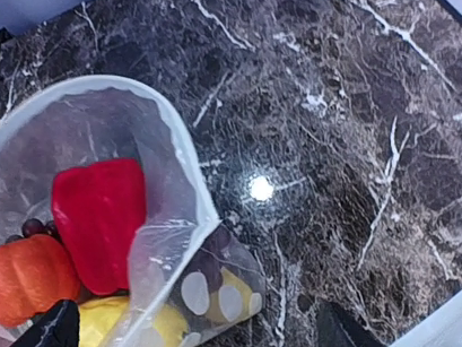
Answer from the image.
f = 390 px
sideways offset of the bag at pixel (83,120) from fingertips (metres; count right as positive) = -0.070
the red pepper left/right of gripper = left
